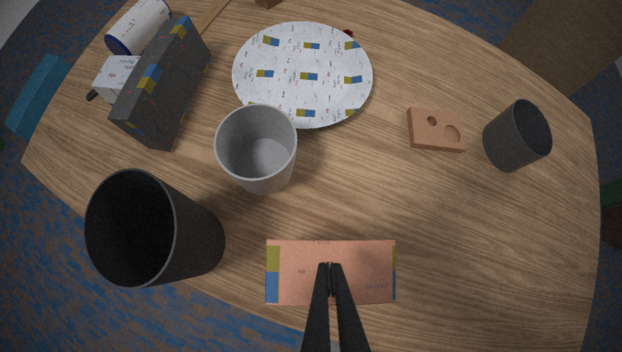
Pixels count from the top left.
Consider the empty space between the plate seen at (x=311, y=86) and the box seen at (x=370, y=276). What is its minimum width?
approx. 14 cm
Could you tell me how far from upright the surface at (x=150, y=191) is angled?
approx. 1 degree
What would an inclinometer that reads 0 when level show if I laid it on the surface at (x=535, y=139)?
approx. 90 degrees
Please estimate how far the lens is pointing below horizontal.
approx. 73 degrees
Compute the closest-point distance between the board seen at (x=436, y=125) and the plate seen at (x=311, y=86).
approx. 6 cm
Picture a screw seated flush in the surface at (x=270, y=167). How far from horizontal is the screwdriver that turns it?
approx. 90 degrees
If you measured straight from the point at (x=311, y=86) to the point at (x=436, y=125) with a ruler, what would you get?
approx. 18 cm
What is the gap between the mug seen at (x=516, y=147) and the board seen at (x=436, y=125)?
approx. 5 cm
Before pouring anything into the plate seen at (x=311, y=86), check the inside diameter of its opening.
approx. 19 cm
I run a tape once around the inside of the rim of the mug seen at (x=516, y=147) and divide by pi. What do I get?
approx. 9 cm
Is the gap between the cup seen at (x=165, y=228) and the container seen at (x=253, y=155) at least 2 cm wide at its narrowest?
yes
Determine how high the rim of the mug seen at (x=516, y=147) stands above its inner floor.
approx. 7 cm
